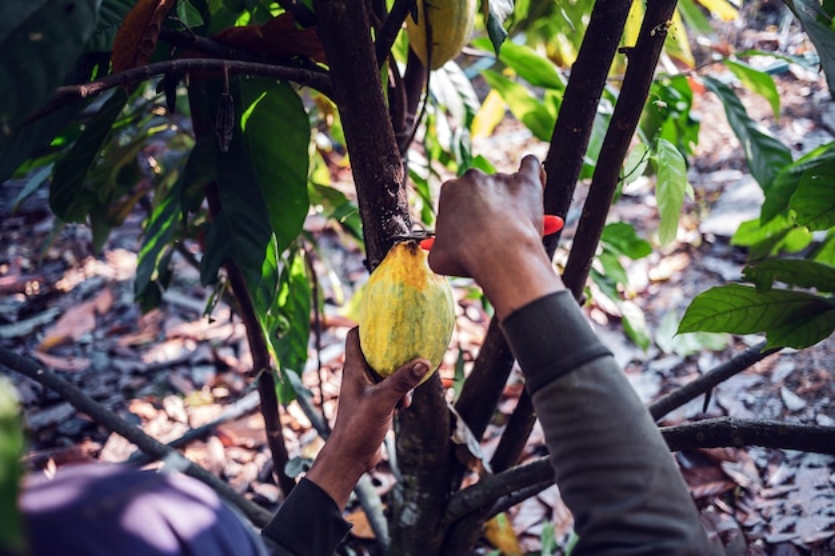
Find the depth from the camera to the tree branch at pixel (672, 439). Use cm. about 134 cm
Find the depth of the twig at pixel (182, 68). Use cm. about 117 cm
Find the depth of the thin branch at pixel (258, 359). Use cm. about 164 cm
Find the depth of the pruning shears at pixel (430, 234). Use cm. about 125 cm
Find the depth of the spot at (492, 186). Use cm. about 119 cm
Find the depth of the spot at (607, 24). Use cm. about 134 cm
